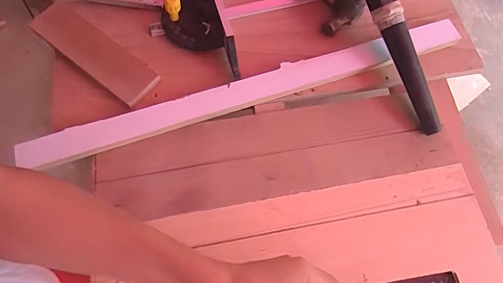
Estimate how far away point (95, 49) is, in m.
0.627
